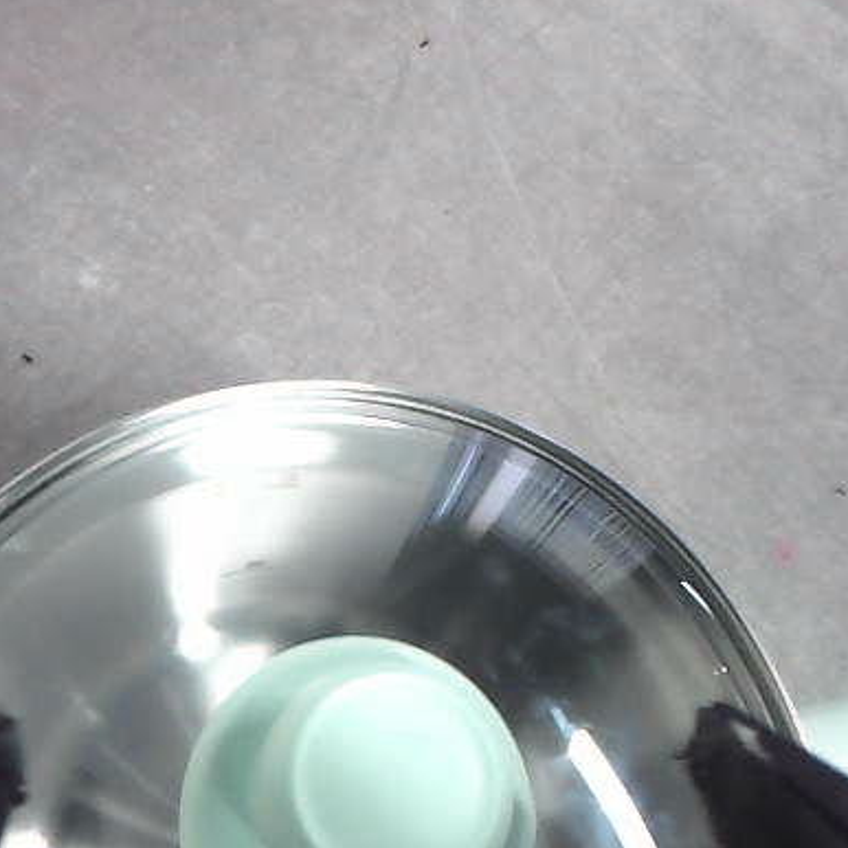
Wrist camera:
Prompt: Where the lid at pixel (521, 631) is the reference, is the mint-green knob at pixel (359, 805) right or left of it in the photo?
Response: left

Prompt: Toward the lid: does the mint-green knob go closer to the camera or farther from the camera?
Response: farther

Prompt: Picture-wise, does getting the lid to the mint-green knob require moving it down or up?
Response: down

